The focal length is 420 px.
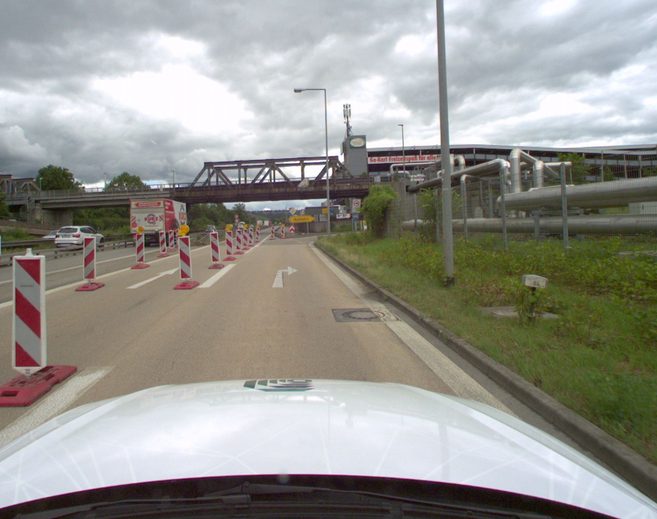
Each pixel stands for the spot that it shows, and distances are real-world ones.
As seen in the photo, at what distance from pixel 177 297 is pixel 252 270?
533cm

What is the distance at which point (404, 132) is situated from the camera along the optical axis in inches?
1832

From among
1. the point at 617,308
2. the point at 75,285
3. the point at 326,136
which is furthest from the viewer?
the point at 326,136

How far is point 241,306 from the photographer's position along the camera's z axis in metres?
7.83

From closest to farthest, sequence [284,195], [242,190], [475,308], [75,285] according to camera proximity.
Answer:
[475,308], [75,285], [242,190], [284,195]

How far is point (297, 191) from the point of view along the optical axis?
62.4 meters

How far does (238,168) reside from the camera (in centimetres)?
6430

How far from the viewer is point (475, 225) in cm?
1623

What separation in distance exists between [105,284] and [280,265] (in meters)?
6.58

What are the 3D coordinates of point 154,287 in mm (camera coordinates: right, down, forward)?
(-4376, 703, 10000)

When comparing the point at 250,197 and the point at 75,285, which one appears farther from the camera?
the point at 250,197

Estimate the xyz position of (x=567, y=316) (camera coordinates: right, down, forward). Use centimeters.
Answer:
(289, 67, 571)

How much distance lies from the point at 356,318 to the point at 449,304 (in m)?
1.56

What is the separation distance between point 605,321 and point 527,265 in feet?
15.8

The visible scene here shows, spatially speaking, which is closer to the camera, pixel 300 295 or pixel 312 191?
pixel 300 295

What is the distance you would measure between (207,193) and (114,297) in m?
56.4

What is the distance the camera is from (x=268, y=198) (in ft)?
212

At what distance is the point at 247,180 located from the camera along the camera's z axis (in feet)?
211

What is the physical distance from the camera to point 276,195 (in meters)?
64.8

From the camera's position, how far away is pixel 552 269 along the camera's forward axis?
9.43 m

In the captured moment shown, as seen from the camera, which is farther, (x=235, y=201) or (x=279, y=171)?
(x=235, y=201)

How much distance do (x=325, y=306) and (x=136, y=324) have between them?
3317 millimetres

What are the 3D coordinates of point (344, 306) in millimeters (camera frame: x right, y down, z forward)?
(237, 837, 7871)
